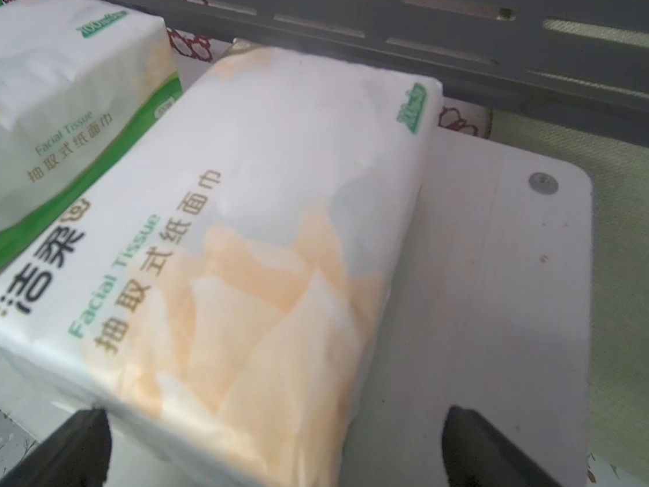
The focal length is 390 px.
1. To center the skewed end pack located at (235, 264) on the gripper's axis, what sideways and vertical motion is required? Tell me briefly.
It's 10 mm left and 39 mm up.
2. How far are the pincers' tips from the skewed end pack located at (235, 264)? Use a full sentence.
The distance from the fingertips to the skewed end pack located at (235, 264) is 42 mm.
